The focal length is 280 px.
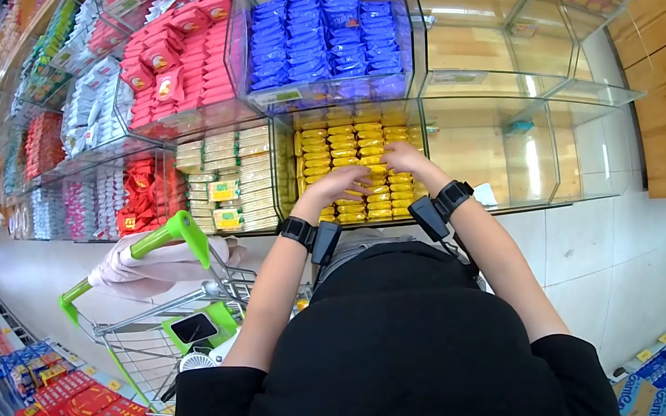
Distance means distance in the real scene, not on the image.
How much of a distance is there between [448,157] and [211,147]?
23.84 inches

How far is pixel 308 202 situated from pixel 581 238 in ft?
4.843

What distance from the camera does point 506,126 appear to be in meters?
0.670

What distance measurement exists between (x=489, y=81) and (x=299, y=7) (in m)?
0.559

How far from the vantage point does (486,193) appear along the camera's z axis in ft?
2.244

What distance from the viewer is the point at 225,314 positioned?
611mm

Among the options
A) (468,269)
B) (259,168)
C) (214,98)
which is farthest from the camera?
(259,168)

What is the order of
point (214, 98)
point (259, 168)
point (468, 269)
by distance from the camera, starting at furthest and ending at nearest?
point (259, 168) → point (214, 98) → point (468, 269)

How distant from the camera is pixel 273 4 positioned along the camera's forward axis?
451 millimetres

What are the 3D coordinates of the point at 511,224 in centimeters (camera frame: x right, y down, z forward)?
(93.9, 9.4, 128.3)

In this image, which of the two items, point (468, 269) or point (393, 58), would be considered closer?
point (468, 269)

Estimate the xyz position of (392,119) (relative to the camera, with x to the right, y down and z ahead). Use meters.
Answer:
(0.150, -0.226, 0.687)

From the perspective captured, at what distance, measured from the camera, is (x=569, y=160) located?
2.131ft

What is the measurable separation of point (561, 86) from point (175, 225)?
72.9 centimetres

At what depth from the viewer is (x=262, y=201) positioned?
0.588 m

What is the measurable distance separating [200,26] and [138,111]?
0.718 feet

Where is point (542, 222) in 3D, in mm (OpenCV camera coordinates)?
(1041, 84, 1131)

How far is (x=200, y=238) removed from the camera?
0.392 m

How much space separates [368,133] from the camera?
650mm

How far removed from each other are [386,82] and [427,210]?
10.20 inches

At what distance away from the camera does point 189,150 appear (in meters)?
0.616

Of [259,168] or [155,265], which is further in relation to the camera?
[259,168]

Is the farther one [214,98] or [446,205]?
[214,98]
